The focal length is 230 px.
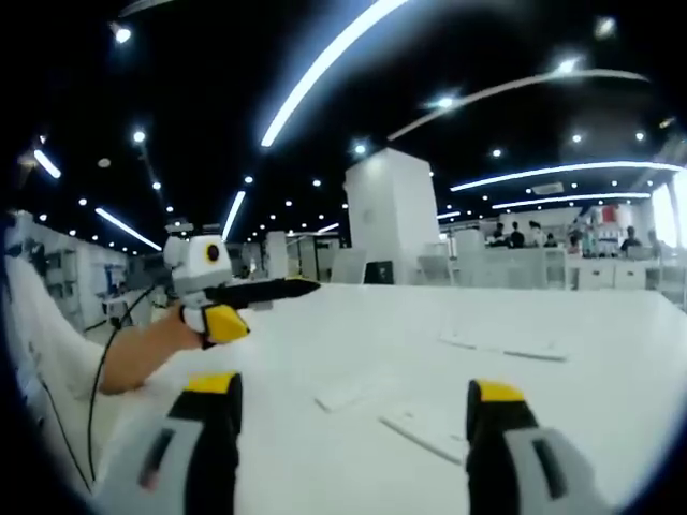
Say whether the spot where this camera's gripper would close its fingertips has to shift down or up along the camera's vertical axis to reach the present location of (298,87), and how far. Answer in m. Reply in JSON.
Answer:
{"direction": "up", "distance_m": 1.783}

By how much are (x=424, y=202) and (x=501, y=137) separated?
6.173 feet

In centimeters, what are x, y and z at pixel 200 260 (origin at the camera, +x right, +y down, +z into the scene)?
(-17.8, -1.6, 22.2)

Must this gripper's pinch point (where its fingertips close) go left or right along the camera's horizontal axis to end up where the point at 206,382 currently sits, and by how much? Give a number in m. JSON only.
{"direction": "left", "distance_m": 0.080}

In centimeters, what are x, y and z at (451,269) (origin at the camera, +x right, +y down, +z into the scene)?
(115.3, -4.5, 241.9)

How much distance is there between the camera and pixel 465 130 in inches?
101.87

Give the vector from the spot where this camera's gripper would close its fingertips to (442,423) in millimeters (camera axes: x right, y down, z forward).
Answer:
(79, 93, 46)

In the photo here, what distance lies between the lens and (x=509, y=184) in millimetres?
4038

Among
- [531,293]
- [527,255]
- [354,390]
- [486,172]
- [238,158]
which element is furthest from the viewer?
[486,172]

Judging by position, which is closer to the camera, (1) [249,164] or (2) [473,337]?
(2) [473,337]

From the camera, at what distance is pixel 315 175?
3.833m

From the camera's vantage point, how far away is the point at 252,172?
331.0 centimetres

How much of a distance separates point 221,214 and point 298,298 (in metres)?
4.603

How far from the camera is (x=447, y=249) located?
95.64 inches

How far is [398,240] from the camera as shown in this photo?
2.975 meters

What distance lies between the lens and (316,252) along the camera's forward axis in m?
4.779

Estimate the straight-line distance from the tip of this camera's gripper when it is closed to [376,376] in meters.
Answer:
0.196

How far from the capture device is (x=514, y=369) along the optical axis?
23.2 cm

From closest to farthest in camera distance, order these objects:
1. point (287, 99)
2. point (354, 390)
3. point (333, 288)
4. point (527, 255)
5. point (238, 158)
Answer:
point (354, 390) → point (527, 255) → point (333, 288) → point (287, 99) → point (238, 158)

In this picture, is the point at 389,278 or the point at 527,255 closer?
the point at 527,255

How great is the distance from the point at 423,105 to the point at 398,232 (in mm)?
1780

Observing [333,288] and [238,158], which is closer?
[333,288]

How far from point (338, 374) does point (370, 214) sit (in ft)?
10.576

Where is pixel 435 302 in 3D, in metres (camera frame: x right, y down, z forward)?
(0.293, 0.099, 0.745)

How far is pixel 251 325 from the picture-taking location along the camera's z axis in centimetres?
62.4

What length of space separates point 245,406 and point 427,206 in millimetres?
3579
